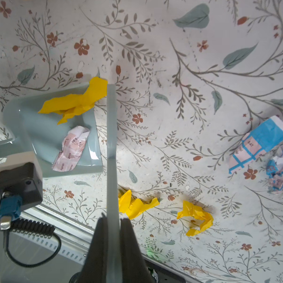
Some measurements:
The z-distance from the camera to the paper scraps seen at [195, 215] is 0.27 meters.
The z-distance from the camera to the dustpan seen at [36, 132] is 0.21 meters.
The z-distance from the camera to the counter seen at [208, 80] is 0.20 meters.
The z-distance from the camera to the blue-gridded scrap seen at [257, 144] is 0.21 meters.
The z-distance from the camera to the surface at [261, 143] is 0.21 meters.
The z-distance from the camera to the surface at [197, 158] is 0.24 meters.
